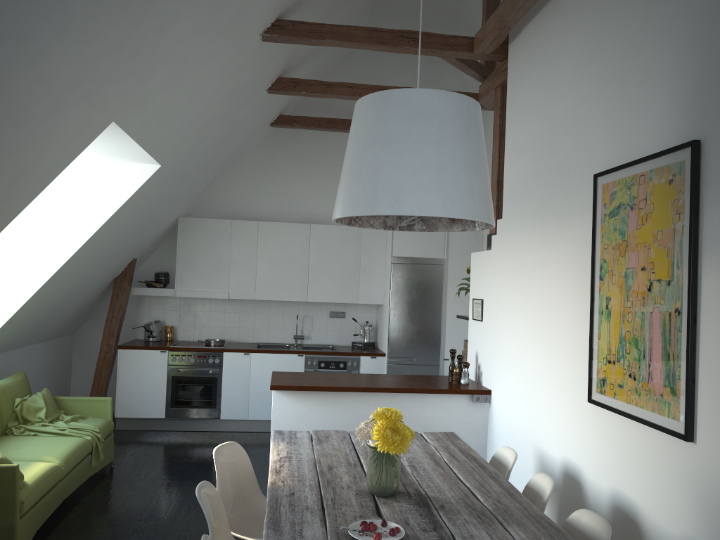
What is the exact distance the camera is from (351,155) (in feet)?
8.36

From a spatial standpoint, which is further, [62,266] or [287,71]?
[287,71]

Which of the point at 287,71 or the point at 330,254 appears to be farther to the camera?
the point at 330,254

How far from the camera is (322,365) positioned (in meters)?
6.92

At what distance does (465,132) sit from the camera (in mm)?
2462

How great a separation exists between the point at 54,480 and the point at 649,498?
3454 mm

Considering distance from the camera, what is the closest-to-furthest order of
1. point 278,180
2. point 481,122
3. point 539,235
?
point 481,122 < point 539,235 < point 278,180

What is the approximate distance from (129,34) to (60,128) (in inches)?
24.2

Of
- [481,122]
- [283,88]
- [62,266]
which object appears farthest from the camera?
[283,88]

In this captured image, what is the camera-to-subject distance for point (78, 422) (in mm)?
5052

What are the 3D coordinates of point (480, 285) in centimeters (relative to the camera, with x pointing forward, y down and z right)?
(516, 13, 100)

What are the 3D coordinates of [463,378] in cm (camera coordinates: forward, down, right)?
(498, 87, 83)

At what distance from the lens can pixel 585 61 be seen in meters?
3.47

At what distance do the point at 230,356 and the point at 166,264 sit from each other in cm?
152

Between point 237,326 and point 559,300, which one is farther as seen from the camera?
point 237,326

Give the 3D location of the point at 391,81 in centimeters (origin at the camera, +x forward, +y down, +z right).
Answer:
(787, -237, 40)

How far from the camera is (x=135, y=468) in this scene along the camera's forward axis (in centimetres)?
543

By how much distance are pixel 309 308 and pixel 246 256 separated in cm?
107

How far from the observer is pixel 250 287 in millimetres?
7154

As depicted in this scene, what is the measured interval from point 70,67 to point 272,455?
2.11 m

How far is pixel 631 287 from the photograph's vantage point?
2.85 metres

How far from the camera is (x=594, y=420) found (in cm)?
319

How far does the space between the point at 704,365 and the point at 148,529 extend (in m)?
3.52
